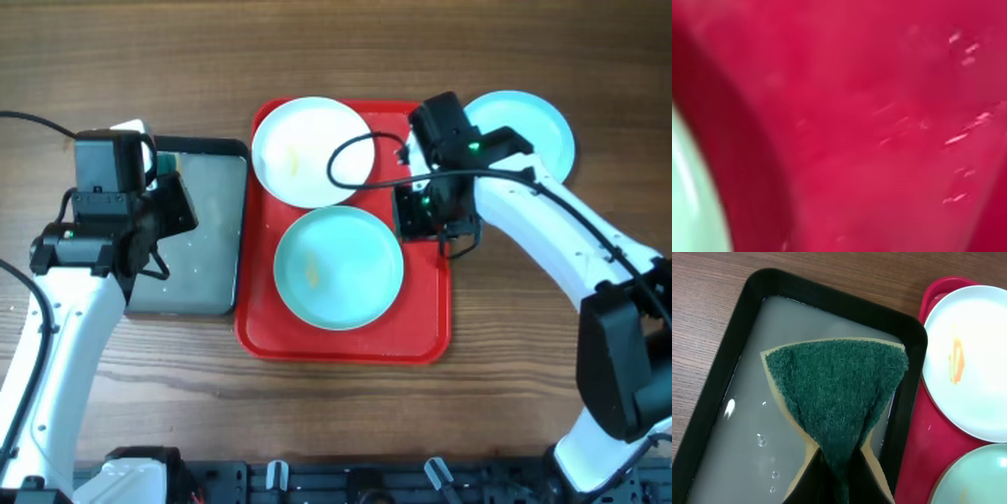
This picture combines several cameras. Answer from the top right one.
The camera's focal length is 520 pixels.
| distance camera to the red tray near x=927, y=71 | 14 centimetres |
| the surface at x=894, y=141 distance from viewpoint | 14 centimetres |
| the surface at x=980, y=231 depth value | 15 centimetres |
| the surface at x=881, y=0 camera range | 13 centimetres |
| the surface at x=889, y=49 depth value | 13 centimetres |
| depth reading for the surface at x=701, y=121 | 14 centimetres |
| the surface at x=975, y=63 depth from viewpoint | 13 centimetres |
